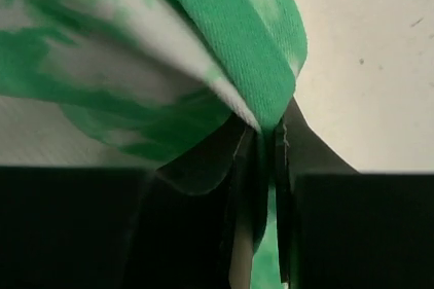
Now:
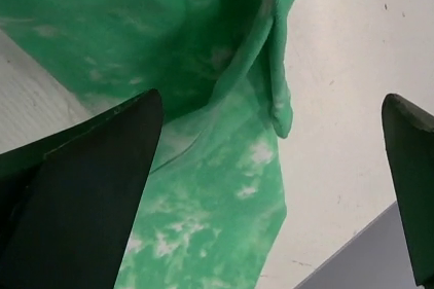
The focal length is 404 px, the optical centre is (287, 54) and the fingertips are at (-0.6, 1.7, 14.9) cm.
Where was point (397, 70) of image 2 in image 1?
[381, 120]
